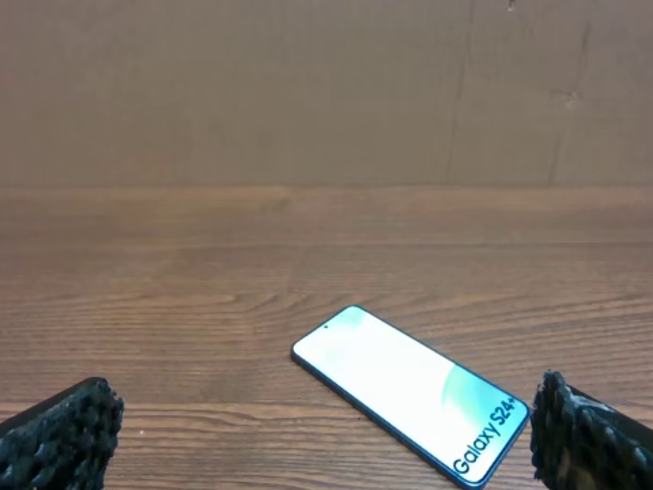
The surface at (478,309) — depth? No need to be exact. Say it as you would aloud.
Three hundred eighty-three millimetres.
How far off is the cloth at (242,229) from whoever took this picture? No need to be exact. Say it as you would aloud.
Not in this picture.
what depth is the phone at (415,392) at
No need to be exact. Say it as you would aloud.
Two hundred ninety-seven millimetres.
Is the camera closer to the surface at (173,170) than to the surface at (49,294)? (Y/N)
N.
